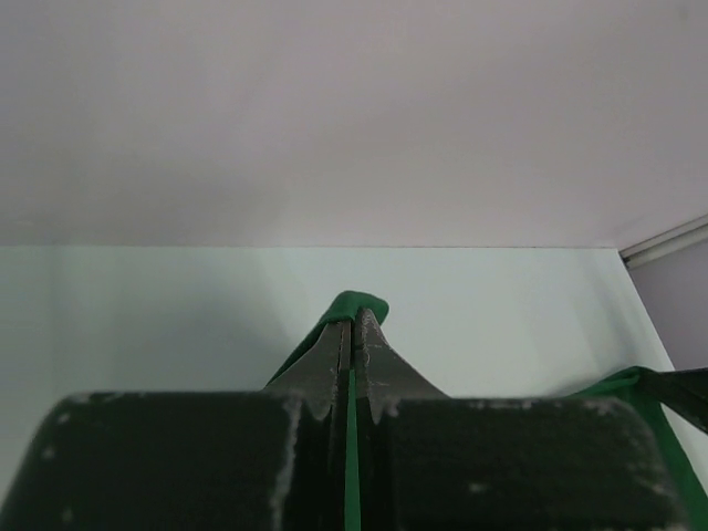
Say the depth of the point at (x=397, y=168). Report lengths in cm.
approx. 24.5 centimetres
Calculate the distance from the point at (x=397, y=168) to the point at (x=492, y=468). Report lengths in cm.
approx. 22.6 centimetres
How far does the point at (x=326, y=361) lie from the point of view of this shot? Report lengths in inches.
approx. 3.8 inches
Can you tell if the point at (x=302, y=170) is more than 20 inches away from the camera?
nope
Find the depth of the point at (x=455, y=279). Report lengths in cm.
approx. 37.6 centimetres
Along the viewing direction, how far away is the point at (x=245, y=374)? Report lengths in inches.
approx. 9.2 inches
